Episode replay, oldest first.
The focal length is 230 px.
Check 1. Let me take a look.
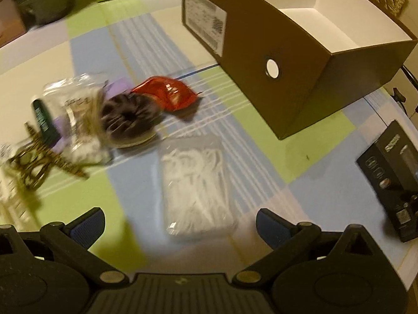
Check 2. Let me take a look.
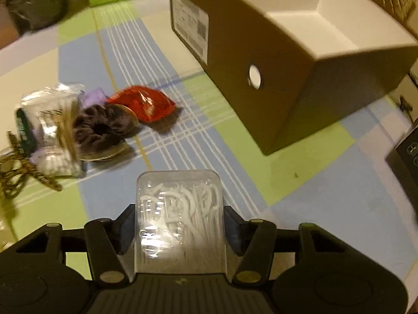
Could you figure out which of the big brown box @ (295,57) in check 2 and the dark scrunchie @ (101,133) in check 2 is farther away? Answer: the dark scrunchie
